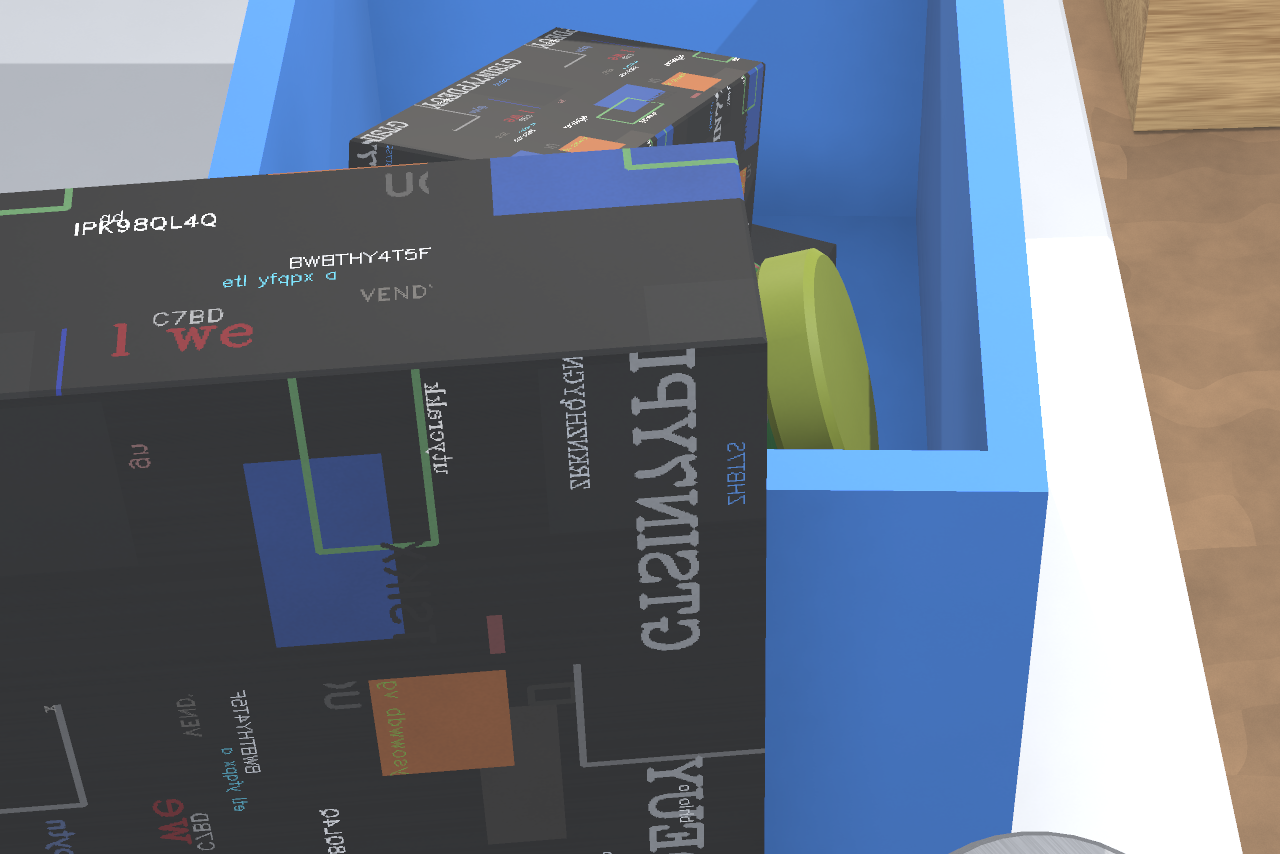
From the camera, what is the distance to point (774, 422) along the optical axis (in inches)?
24.98

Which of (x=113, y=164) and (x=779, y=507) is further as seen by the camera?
(x=113, y=164)

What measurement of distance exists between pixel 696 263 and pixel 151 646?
12.8 cm

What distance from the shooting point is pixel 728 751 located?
1.846ft

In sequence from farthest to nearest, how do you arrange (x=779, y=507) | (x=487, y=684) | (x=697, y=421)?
(x=779, y=507) → (x=487, y=684) → (x=697, y=421)

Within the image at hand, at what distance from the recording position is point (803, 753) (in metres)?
0.672

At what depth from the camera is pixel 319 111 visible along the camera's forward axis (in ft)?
2.565

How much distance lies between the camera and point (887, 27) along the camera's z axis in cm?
87.3

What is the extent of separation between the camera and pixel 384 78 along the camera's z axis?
0.895 metres

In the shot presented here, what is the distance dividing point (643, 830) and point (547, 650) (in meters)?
0.062

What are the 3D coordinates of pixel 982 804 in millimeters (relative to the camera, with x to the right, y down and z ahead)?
(84, 93, 683)

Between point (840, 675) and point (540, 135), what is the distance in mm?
165

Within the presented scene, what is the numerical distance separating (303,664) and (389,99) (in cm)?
39.7

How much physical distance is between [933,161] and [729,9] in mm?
89

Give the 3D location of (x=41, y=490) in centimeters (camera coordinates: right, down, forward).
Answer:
(-10.6, 1.1, 49.5)

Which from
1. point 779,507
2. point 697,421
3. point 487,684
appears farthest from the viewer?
point 779,507

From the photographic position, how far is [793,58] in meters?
0.883

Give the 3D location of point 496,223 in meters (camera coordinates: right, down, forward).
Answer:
(-0.026, -0.037, 0.507)

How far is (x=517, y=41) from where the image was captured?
88.2cm

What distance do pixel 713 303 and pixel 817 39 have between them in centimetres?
40.2

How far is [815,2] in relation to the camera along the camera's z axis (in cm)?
86.7

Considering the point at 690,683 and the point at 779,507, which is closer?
the point at 690,683
